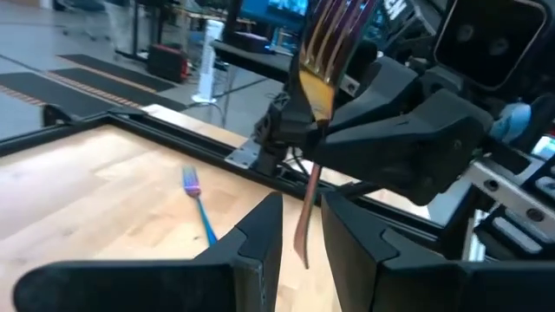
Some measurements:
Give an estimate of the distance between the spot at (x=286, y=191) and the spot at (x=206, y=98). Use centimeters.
295.8 centimeters
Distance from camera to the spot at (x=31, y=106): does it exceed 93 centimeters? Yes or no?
yes
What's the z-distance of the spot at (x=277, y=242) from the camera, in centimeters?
7.4 centimeters
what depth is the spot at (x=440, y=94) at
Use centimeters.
13.9 centimeters
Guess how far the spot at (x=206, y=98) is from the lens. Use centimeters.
327.0 centimeters
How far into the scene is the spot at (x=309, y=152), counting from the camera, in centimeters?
12.4 centimeters
